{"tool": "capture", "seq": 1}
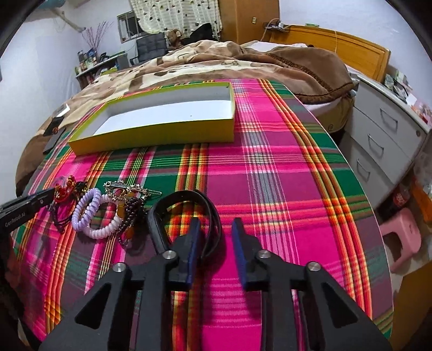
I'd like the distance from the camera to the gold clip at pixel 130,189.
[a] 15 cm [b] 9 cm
[a]
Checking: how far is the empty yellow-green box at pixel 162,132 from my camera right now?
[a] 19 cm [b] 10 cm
[a]
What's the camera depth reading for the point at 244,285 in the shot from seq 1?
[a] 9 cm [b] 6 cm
[b]
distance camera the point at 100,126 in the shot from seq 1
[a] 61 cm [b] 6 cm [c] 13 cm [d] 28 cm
[d]
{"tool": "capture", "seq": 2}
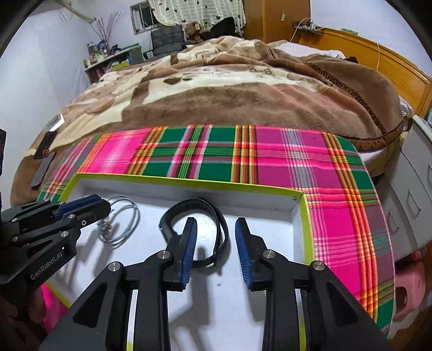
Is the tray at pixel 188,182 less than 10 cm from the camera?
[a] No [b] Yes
[a]
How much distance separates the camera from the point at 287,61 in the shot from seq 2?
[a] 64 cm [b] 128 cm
[a]
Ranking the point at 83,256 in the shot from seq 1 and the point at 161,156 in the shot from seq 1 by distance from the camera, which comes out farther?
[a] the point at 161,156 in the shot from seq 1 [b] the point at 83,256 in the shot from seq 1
[a]
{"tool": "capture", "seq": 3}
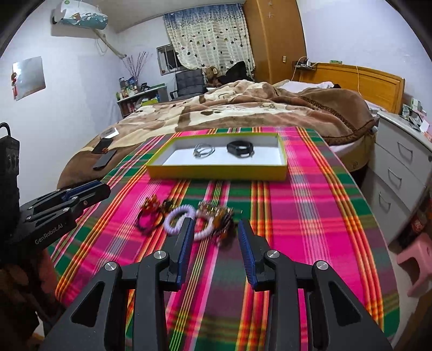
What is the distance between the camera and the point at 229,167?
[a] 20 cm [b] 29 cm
[b]
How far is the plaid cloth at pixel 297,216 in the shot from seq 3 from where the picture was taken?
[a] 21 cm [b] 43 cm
[a]
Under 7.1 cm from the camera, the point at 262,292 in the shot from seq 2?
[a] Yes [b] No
[b]
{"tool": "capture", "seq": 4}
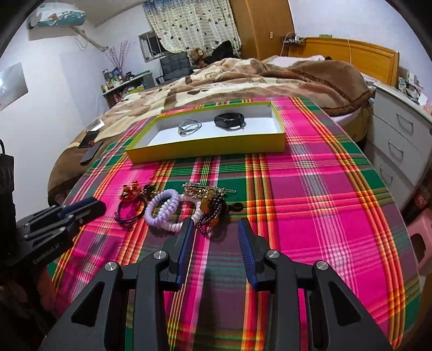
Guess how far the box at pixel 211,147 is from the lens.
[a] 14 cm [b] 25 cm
[b]
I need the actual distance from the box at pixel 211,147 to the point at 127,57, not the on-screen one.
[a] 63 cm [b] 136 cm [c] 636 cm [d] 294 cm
[d]
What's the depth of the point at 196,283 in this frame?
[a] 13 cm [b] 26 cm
[a]
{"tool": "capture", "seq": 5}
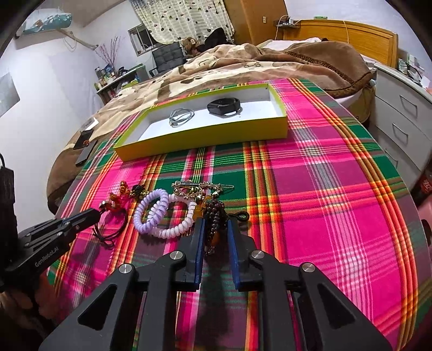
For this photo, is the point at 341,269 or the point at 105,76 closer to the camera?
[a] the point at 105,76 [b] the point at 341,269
[b]
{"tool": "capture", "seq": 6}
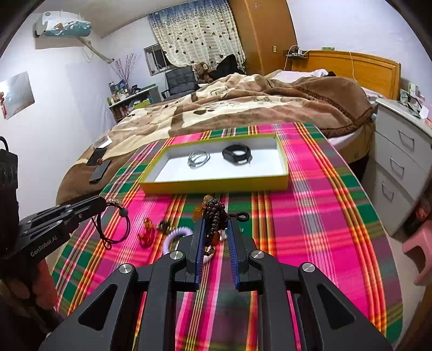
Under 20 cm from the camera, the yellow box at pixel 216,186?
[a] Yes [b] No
[b]
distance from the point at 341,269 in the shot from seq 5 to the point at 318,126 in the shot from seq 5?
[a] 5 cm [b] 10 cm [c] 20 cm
[c]
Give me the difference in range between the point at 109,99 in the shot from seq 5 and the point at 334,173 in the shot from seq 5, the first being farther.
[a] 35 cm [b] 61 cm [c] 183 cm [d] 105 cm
[c]
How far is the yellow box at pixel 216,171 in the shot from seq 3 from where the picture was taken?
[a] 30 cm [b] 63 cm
[a]
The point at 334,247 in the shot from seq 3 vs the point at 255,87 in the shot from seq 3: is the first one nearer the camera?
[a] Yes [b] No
[a]
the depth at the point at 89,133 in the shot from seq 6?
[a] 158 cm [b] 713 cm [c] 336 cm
[a]
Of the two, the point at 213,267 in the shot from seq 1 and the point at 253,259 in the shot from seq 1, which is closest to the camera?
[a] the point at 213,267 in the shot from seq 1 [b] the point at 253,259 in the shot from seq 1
[b]
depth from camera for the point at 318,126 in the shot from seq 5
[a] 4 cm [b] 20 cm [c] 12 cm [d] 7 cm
[b]
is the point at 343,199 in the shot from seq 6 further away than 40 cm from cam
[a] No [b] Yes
[a]
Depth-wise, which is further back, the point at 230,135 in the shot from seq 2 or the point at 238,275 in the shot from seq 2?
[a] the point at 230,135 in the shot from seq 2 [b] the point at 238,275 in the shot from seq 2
[a]
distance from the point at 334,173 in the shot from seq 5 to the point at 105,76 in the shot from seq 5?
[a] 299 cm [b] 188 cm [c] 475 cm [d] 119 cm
[a]
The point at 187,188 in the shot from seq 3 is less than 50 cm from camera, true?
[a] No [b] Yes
[b]
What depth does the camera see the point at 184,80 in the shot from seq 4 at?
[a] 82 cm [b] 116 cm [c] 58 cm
[b]
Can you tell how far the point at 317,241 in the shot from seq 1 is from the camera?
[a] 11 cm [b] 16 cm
[a]
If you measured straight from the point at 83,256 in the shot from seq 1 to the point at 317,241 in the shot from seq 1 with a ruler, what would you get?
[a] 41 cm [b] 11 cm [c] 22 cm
[c]
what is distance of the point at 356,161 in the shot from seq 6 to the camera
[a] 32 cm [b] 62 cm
[b]
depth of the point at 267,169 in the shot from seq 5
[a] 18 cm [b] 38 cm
[a]
